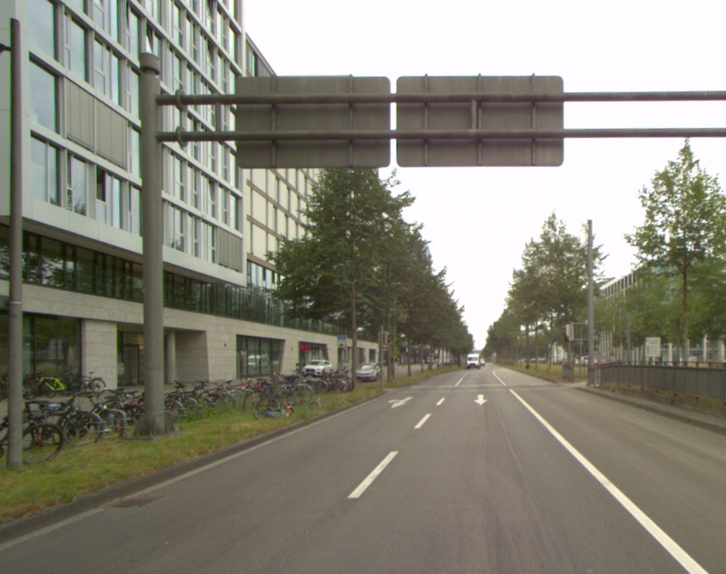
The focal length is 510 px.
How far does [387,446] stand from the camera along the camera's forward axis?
9.91 metres

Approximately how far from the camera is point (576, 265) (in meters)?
30.4

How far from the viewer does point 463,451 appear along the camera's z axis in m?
8.89

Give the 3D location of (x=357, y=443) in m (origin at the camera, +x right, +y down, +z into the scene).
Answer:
(-0.07, 3.26, 10.71)

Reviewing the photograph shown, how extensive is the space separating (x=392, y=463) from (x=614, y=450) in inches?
152

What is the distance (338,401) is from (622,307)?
168 feet

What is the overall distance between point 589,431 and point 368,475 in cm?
557

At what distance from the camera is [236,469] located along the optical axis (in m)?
8.95

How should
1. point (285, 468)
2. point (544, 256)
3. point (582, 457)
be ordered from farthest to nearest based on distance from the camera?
1. point (544, 256)
2. point (285, 468)
3. point (582, 457)

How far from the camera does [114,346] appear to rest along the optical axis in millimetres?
30408

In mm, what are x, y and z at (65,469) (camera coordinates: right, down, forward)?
(-4511, 2898, 8919)

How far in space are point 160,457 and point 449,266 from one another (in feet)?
118

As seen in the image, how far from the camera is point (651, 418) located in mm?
11616

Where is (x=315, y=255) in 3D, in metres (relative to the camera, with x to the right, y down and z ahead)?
(-1.87, -1.31, 24.41)

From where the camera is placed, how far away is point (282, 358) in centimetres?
5228

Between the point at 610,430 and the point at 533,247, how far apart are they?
83.4ft

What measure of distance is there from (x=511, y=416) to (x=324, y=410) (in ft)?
18.5

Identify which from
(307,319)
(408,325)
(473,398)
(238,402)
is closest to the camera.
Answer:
(238,402)

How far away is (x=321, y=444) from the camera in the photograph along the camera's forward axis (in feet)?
35.6

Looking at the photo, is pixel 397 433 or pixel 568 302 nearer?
pixel 397 433

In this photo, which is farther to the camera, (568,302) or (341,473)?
(568,302)

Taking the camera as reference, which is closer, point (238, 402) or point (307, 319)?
point (238, 402)

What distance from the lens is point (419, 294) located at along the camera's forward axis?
4371 centimetres
